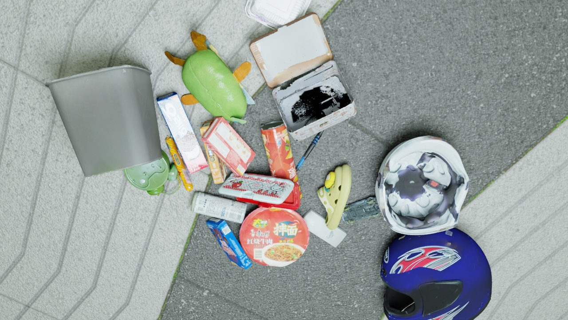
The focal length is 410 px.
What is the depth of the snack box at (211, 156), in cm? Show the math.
Edge pixels: (204, 122), (222, 183)
Physical size across the view ≈ 16.5 cm
Apparent size = sqrt((222 - 204)^2 + (183 - 122)^2) = 64 px
Depth = focal length * physical size / apparent size = 410 * 16.5 / 64 = 105.7 cm
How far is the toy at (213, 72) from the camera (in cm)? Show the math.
Edge pixels: (165, 51), (246, 122)
Physical size across the view ≈ 26.2 cm
Apparent size = sqrt((246 - 165)^2 + (122 - 51)^2) = 108 px
Depth = focal length * physical size / apparent size = 410 * 26.2 / 108 = 99.5 cm
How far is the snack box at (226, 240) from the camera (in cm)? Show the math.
Edge pixels: (213, 217), (245, 269)
Physical size across the view ≈ 17.1 cm
Apparent size = sqrt((245 - 213)^2 + (269 - 217)^2) = 61 px
Depth = focal length * physical size / apparent size = 410 * 17.1 / 61 = 114.9 cm
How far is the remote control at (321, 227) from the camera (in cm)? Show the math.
Edge pixels: (304, 215), (341, 241)
Physical size across the view ≈ 13.1 cm
Apparent size = sqrt((341 - 304)^2 + (241 - 215)^2) = 45 px
Depth = focal length * physical size / apparent size = 410 * 13.1 / 45 = 119.4 cm
